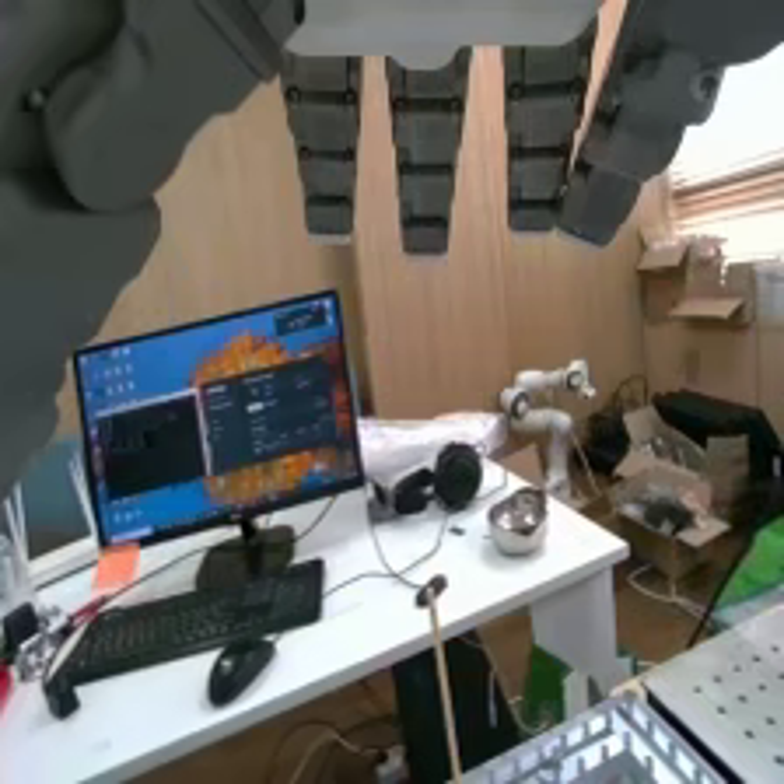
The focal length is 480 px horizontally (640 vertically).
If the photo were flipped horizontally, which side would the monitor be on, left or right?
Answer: Right.
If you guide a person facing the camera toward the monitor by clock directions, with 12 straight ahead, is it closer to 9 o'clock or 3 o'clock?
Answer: 3 o'clock.
